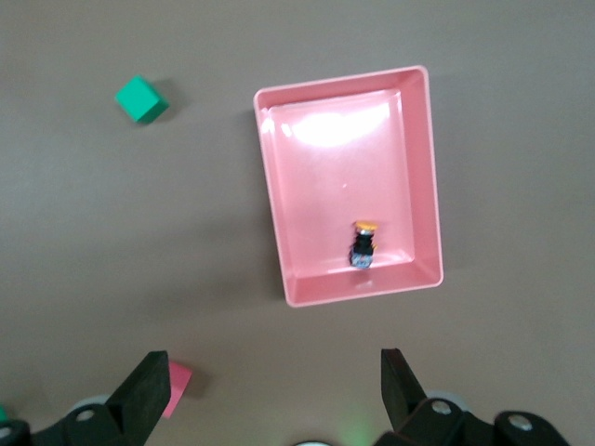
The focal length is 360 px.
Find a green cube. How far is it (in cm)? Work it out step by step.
Pixel: (141, 101)
Edge pixels: (128, 114), (154, 88)
Size in pixels = √((154 - 128)² + (114 - 88)²) = 37 px
Physical size ≈ 5.5 cm
Depth = focal length × physical size / size in pixels = 360 × 5.5 / 37 = 53.5 cm
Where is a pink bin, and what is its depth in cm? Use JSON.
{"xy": [348, 144], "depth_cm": 60.7}
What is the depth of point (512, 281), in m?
0.656
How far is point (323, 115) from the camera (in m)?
0.597
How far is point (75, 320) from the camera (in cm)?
66.0
